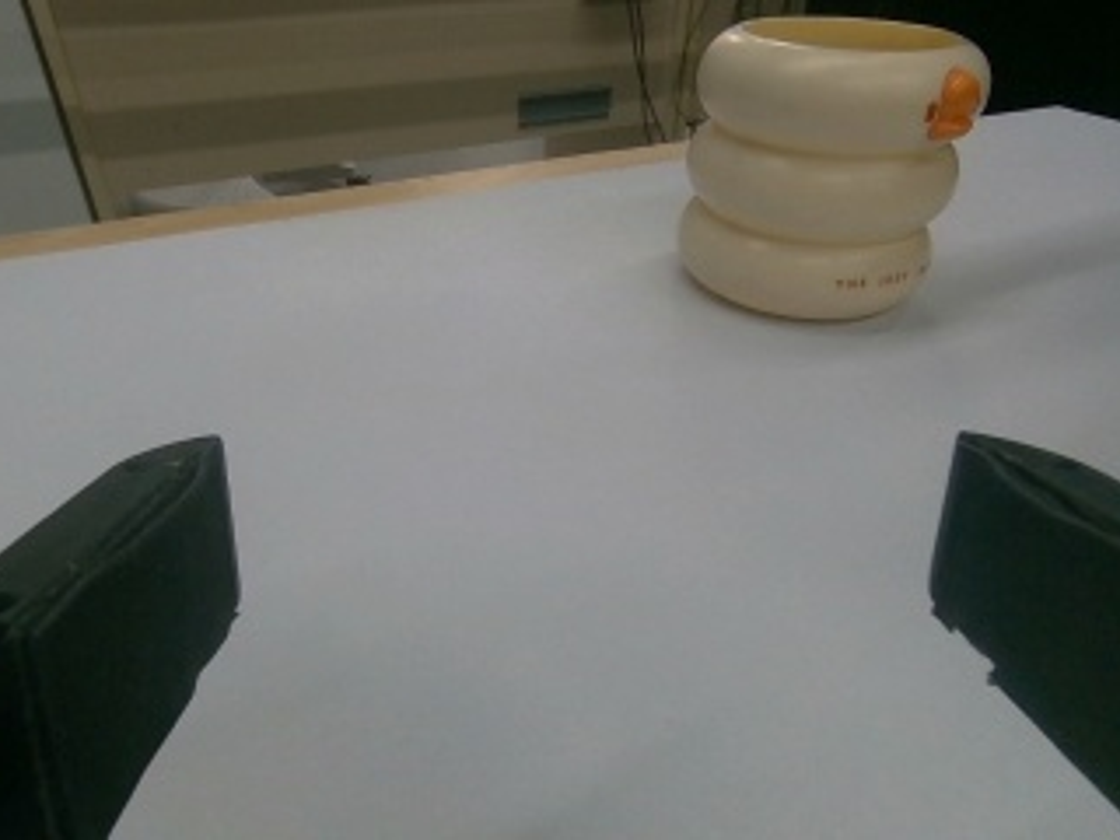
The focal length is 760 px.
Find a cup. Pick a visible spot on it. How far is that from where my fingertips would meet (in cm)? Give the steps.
Where the fingertips would meet: at (571, 463), depth: about 11.2 cm
Cup: at (841, 96), depth: about 24.8 cm
Ahead = object depth - fingertip depth = 24.8 - 11.2 = 13.6 cm
Right of the fingertips: about 10.2 cm
Down from the fingertips: about -11.3 cm
Distance = sqrt(ahead^2 + right^2 + down^2) = sqrt(13.6^2 + 10.2^2 + (-11.3)^2) = 20.4 cm
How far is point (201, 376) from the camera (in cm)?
26.6
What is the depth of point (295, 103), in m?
1.33
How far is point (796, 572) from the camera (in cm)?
19.3
